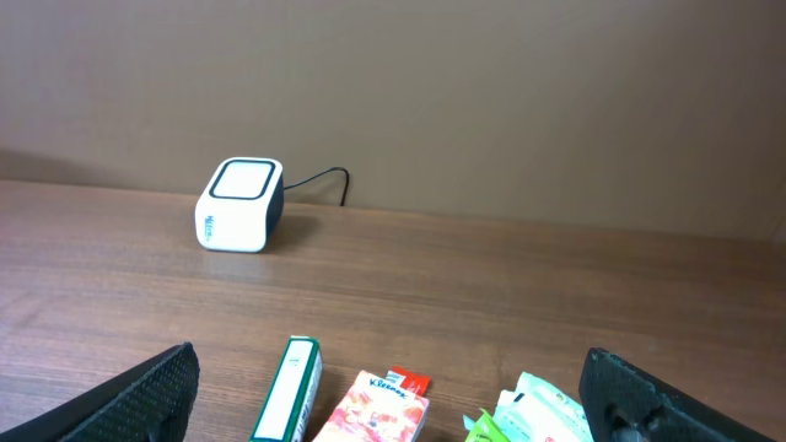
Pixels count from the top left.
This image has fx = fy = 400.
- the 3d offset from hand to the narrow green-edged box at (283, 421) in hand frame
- 2.7 in left, 5.9 in down, 4.1 in forward.
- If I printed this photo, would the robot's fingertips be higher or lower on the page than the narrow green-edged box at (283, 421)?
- Higher.
